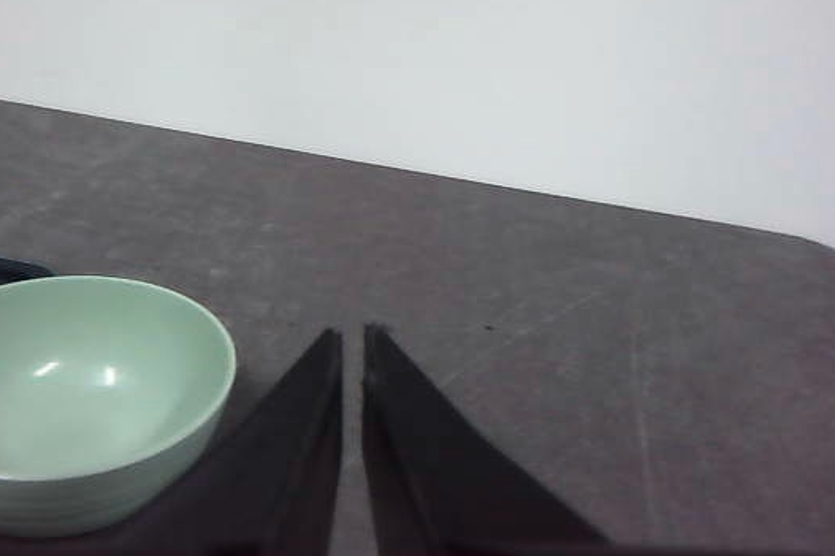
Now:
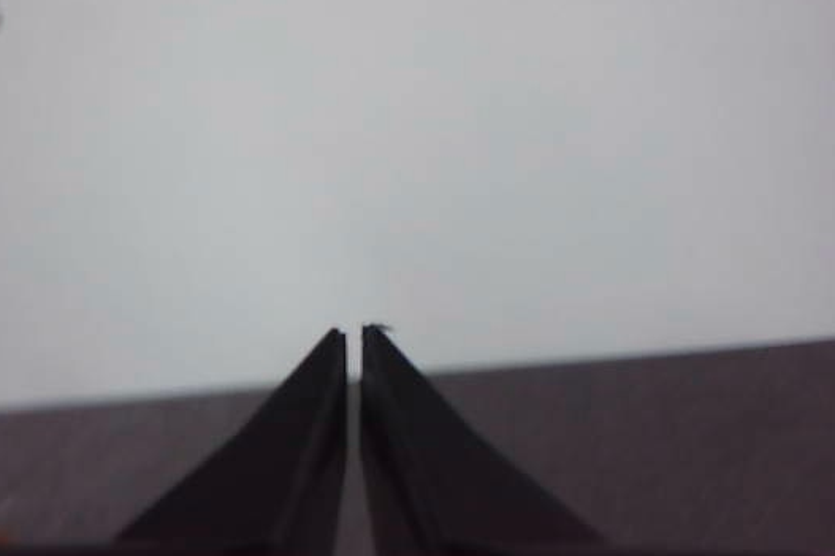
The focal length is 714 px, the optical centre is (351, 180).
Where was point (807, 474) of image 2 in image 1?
[608, 291]
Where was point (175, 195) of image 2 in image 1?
out of view
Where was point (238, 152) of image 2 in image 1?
out of view
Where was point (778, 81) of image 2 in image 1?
out of view
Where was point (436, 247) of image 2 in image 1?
[328, 17]
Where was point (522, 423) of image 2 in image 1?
[360, 200]
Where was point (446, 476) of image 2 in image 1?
on the gripper
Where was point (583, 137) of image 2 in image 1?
out of view
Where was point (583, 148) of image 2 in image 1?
out of view
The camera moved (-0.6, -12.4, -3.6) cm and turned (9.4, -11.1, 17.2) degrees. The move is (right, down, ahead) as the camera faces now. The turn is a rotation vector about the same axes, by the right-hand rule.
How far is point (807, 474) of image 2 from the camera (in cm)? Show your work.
In image 1: (608, 291)
Lens distortion: small
With the camera's turn undone = (608, 291) rotated by (-9.4, 11.1, -17.2) degrees = (833, 315)
Parallax in y = 315 − 474 = -159 px
Pixels from centre = 315 − 180 = 135 px
Depth = (focal length × move down − pixels from centre × move ahead) ÷ parallax = (714 × (-12.4) − 135 × (-3.6)) ÷ (-159) = (-8853.6 − (-486)) ÷ (-159) = -8367.6 ÷ (-159) = 52.6 cm
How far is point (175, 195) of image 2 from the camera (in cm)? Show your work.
In image 1: out of view, so can't triangulate
Depth ≈ 80.4 cm
